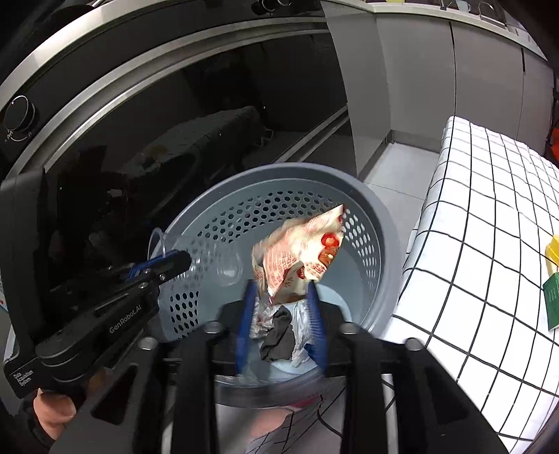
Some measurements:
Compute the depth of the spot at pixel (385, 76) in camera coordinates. The spot at pixel (385, 76) has a depth from the camera of 0.703 metres.
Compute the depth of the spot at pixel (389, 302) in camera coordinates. The spot at pixel (389, 302) has a depth from the camera of 0.126 metres.
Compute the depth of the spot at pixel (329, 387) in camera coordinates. The spot at pixel (329, 387) has a depth from the camera of 0.109 metres.
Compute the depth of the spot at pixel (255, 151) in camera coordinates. The spot at pixel (255, 151) has a depth from the camera of 0.374 metres.
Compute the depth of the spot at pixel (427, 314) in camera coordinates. The spot at pixel (427, 314) has a depth from the camera of 0.127 metres.
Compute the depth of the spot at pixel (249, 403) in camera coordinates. The spot at pixel (249, 403) has a depth from the camera of 0.107 metres.
